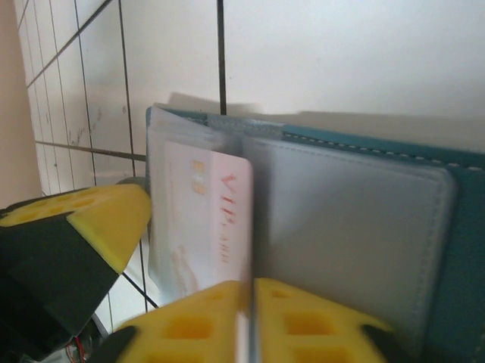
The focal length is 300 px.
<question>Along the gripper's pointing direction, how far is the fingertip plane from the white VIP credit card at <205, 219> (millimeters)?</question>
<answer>Close to 19 millimeters.</answer>
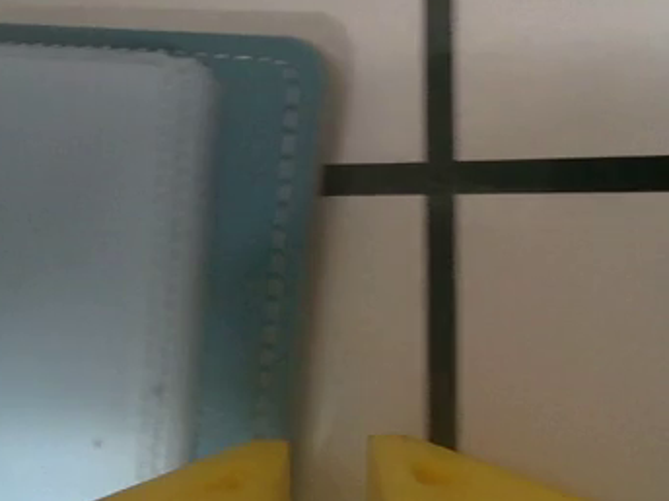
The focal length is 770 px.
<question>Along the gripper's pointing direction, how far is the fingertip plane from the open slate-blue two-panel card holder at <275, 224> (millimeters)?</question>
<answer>Close to 16 millimeters.</answer>
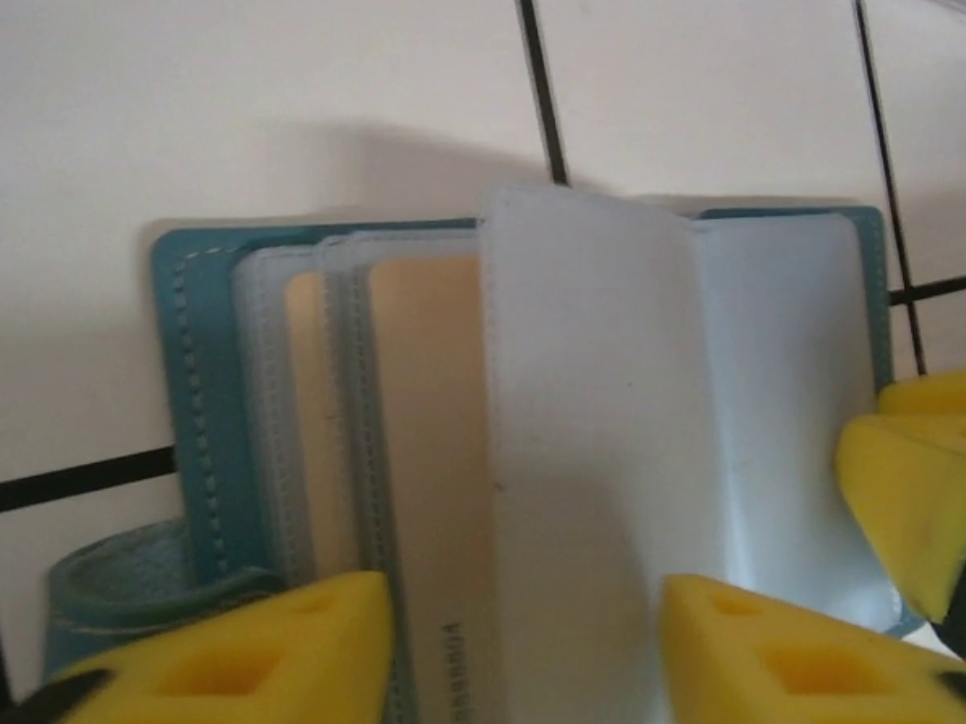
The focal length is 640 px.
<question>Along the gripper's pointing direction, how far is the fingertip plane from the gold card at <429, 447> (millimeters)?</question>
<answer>Close to 10 millimeters.</answer>
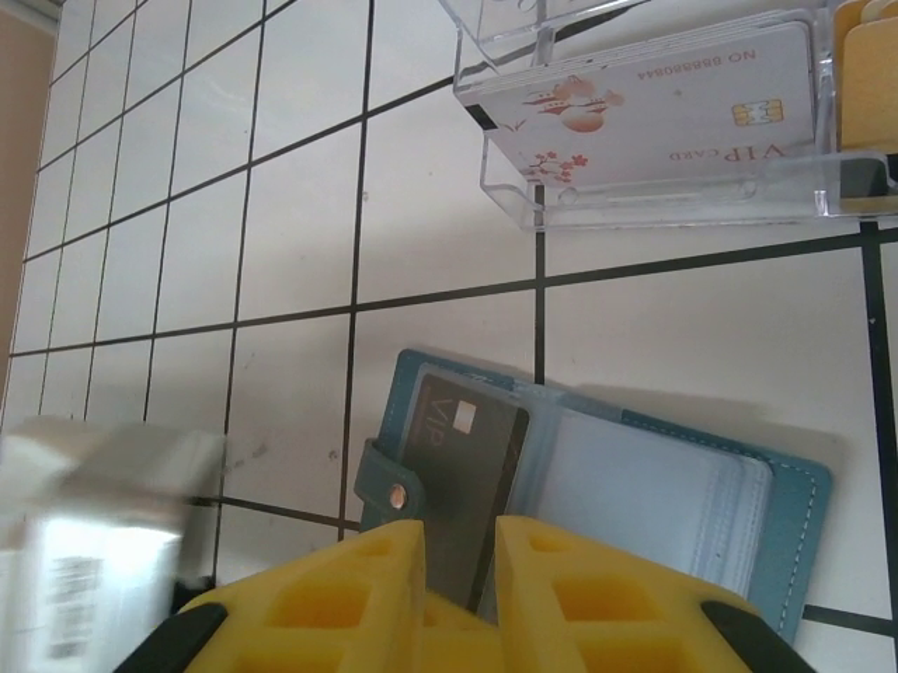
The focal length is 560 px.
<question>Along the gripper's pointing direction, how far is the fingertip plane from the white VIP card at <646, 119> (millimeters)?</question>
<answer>Close to 98 millimeters.</answer>
